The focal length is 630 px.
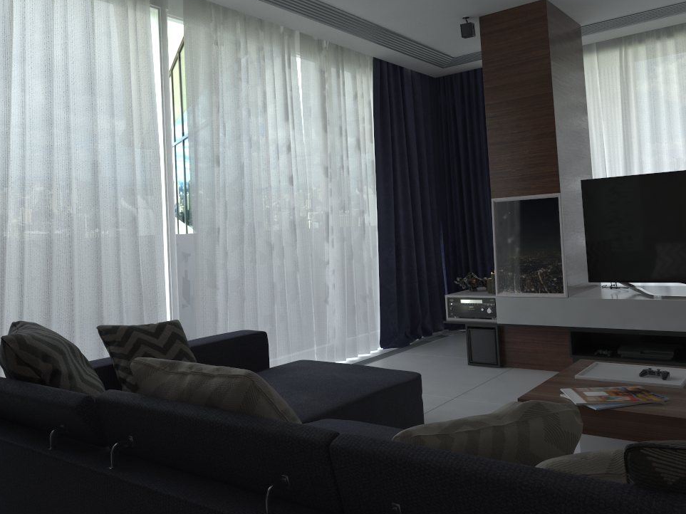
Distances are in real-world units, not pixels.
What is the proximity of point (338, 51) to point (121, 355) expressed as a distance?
3.27m

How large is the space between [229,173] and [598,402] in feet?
8.89

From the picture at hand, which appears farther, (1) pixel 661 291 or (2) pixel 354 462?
(1) pixel 661 291

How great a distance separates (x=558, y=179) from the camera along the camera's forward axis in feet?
13.9

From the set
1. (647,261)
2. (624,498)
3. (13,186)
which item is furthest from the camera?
(647,261)

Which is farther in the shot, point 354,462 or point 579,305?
point 579,305

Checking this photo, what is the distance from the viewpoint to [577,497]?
981 millimetres

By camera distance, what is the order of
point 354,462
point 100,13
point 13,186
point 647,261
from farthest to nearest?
point 647,261 → point 100,13 → point 13,186 → point 354,462

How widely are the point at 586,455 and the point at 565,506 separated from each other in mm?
164

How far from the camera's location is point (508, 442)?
49.6 inches

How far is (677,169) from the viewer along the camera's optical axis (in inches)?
203

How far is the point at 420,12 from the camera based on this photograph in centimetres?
434

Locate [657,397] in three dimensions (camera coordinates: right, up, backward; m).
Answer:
(1.13, -0.50, -2.34)

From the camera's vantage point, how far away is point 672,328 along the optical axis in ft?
12.7

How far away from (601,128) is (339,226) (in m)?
2.51

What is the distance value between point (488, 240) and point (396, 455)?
16.8 ft

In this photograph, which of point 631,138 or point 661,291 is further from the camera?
point 631,138

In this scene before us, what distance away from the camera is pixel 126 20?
350cm

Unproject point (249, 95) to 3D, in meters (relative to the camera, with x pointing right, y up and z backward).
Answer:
(-0.65, 1.11, -4.26)

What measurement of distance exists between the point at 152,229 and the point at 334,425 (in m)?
1.87

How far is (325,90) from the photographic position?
4876 millimetres

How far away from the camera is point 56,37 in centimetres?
325

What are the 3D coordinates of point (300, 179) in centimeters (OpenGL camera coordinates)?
(-32, 59, -469)
